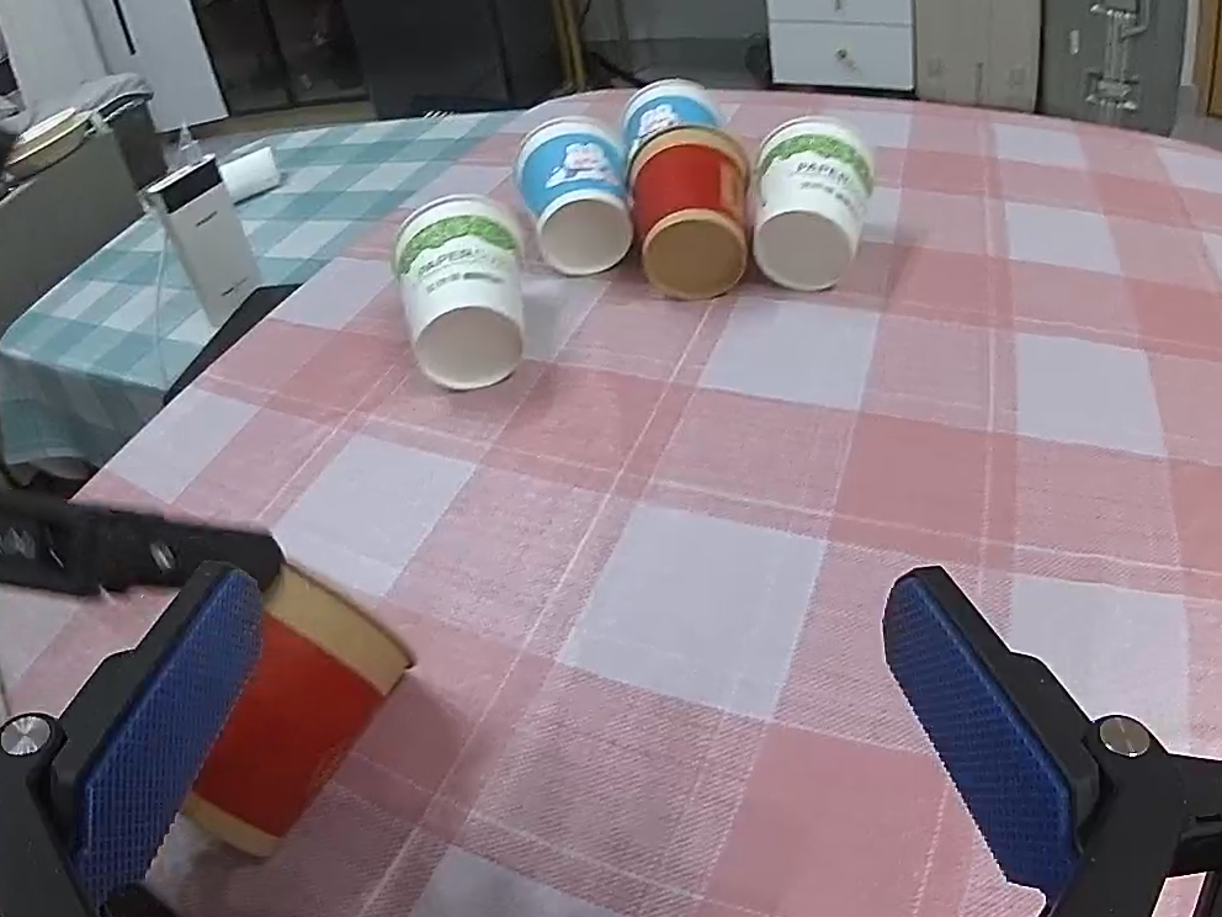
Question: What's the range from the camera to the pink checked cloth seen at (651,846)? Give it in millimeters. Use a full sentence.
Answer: The z-distance from the camera to the pink checked cloth seen at (651,846) is 188 mm.

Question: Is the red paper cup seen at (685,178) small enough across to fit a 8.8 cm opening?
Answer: Yep

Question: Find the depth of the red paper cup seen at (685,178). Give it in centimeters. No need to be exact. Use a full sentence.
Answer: From where the picture was taken, the red paper cup seen at (685,178) is about 40 cm away.

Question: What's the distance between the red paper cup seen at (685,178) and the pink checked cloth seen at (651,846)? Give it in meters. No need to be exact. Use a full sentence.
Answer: From the red paper cup seen at (685,178) to the pink checked cloth seen at (651,846) it is 0.32 m.

